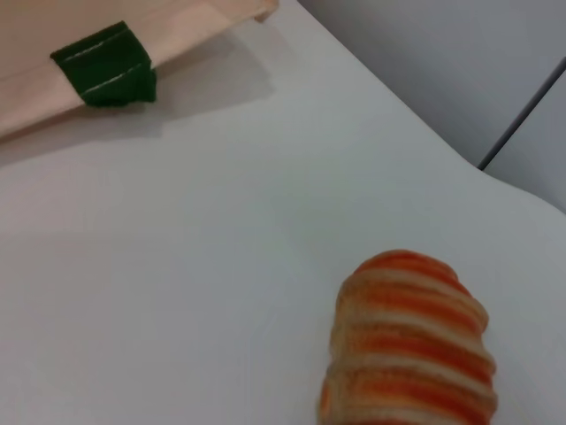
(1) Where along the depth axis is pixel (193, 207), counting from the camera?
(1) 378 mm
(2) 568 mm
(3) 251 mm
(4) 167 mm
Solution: (3) 251 mm
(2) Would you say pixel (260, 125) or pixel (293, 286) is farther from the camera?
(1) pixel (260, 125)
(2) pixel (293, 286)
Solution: (1) pixel (260, 125)
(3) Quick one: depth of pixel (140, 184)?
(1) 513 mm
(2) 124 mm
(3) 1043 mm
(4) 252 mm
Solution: (4) 252 mm
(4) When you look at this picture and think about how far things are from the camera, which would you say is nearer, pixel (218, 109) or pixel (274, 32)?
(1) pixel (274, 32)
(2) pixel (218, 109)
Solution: (2) pixel (218, 109)
